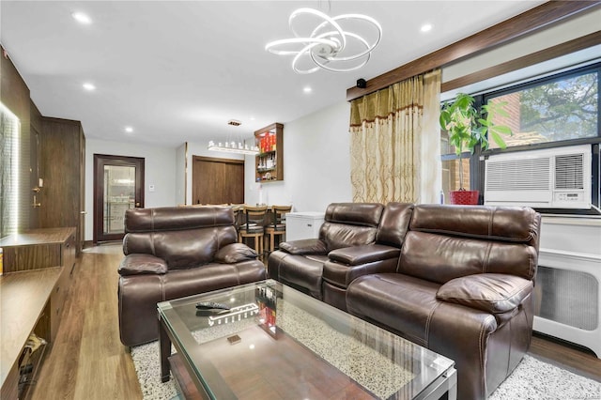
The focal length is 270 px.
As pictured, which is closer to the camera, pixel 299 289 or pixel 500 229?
pixel 500 229

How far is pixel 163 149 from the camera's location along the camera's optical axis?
24.7 feet

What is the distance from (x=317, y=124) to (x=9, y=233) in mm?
4190

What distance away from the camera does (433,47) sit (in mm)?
2820

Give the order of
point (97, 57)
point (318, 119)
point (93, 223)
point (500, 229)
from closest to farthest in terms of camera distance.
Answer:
point (500, 229) → point (97, 57) → point (318, 119) → point (93, 223)

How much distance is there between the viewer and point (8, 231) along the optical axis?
282cm

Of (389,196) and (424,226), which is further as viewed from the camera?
(389,196)

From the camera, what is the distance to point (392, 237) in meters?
2.52

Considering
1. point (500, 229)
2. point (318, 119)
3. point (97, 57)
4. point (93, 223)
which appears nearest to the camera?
point (500, 229)

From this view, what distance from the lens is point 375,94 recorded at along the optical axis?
11.7 ft

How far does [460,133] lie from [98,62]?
384 centimetres

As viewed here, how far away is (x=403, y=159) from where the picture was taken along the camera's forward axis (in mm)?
3234

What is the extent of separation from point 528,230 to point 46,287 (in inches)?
131

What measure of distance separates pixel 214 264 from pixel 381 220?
5.47 ft

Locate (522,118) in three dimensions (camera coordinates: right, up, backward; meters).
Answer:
(2.15, 0.79, -2.62)

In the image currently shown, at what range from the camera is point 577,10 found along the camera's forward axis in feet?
6.53

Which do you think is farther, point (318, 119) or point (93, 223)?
point (93, 223)

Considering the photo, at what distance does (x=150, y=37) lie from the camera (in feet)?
8.20

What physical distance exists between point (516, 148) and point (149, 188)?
7.74 m

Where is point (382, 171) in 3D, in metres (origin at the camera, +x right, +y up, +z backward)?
(1.05, 0.37, -3.47)

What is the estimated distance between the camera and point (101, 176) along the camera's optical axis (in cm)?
666

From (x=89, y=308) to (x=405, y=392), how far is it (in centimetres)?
309

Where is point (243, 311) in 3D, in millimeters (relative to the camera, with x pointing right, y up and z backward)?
(-371, -728, -1770)
